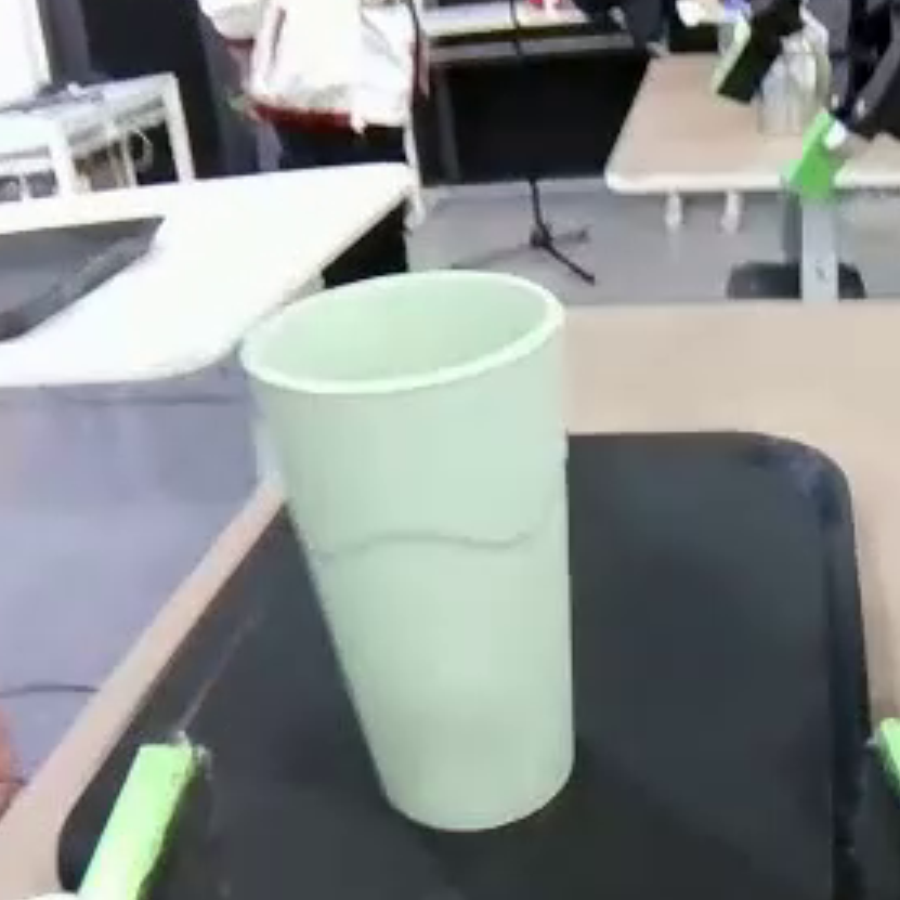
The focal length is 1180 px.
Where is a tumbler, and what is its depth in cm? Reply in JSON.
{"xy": [424, 550], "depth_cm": 30.6}
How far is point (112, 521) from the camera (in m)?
2.510
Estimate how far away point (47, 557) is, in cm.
238.6
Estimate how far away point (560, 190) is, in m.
4.862
